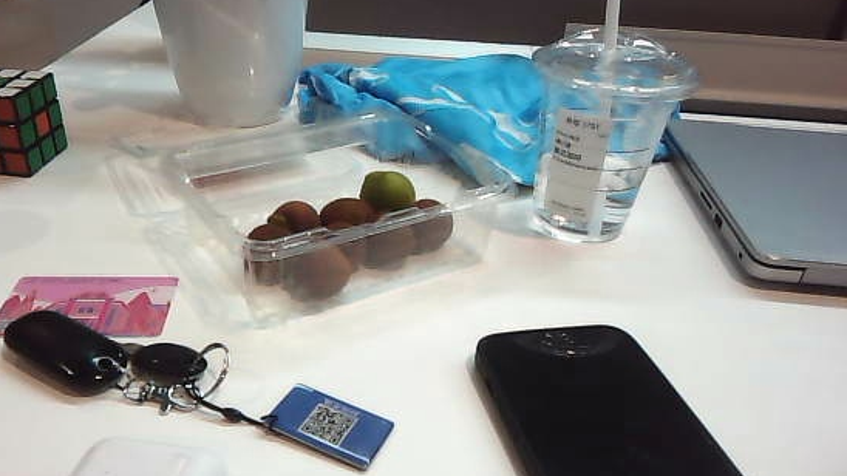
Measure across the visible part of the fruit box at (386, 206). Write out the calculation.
Real span ≈ 21.3 cm
Opposite edges: (157, 241), (511, 188)
Span in pixels = √((511 - 157)² + (241 - 188)²) = 358 px
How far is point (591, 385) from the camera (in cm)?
31.5
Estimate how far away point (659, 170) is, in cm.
54.3
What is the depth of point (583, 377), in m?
0.319
